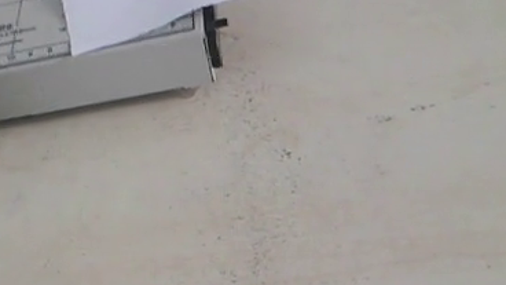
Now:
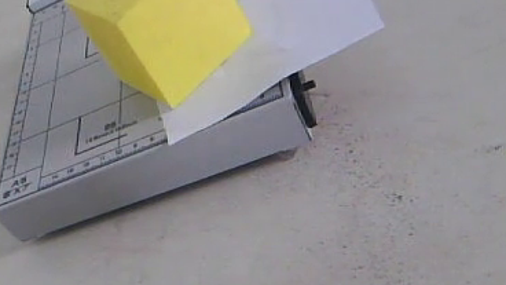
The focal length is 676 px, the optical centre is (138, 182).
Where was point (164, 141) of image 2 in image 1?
[65, 53]
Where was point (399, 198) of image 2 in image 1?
[288, 155]
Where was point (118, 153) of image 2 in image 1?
[11, 59]
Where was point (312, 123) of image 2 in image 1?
[218, 63]
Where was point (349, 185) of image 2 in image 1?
[243, 134]
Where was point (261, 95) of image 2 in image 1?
[172, 23]
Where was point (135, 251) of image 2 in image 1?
[14, 167]
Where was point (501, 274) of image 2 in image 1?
[370, 244]
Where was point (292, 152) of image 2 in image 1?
[192, 90]
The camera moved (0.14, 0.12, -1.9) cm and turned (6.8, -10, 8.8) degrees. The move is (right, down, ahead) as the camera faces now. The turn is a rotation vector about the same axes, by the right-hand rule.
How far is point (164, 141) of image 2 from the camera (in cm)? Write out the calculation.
Same point in image 1: (65, 53)
Lens distortion: small
Corrected for the turn = (65, 53) rotated by (-6.8, 10, -8.8) degrees = (171, 138)
Disparity in x = 171 - 164 = 7 px, too small to triangulate
Depth ≈ 34.7 cm
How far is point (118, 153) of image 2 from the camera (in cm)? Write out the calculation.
Same point in image 1: (11, 59)
Lens distortion: small
Corrected for the turn = (11, 59) rotated by (-6.8, 10, -8.8) degrees = (120, 153)
Disparity in x = 120 - 118 = 2 px, too small to triangulate
Depth ≈ 35.9 cm
